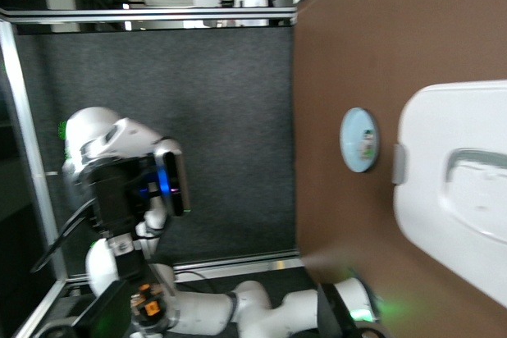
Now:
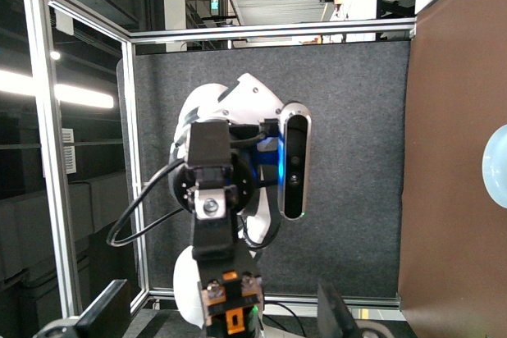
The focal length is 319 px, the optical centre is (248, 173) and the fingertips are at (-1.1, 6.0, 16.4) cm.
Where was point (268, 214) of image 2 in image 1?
[164, 208]
